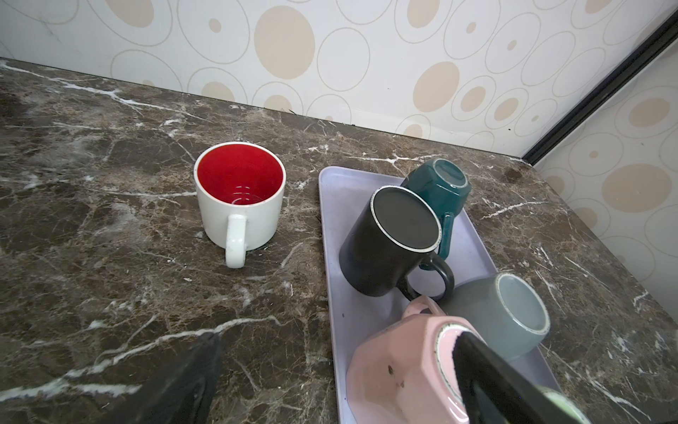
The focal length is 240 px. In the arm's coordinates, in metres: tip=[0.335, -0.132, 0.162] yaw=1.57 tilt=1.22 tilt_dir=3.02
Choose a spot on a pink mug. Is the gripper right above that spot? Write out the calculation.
Pink mug: pixel (396, 370)
Spot straight below the gripper: (278, 400)
Error right in the image ≈ 0.061 m
Error up in the image ≈ 0.006 m
Image right, in the arm's axes = (cos(yaw), sin(yaw)) = (cos(1.57), sin(1.57)) = (0.001, 1.000)
Image up, in the arm's axes = (-sin(yaw), cos(yaw)) = (-1.000, 0.001)
Move = error right × image right + error up × image up = 0.061 × (0.001, 1.000) + 0.006 × (-1.000, 0.001) = (-0.006, 0.061) m
Target = tip + move = (0.335, -0.132) + (-0.006, 0.061) = (0.329, -0.071) m
Distance to move = √((-0.006)² + 0.061²) = 0.061 m
Lined up (within 0.02 m)? 0.061 ≥ 0.02, so no
